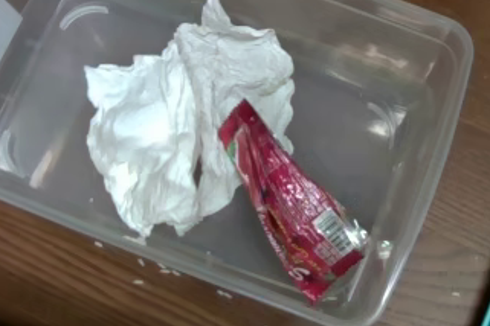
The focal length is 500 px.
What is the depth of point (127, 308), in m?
0.36
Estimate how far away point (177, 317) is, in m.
0.35
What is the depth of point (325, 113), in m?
0.38
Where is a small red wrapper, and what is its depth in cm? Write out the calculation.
Position in the image: (318, 241)
Edge pixels: (218, 133), (343, 273)
Span in pixels = √((343 − 218)² + (273 − 133)²) = 188 px
Real span ≈ 12.9 cm
Distance = focal length × real span / span in pixels = 500 × 12.9 / 188 = 34.3 cm
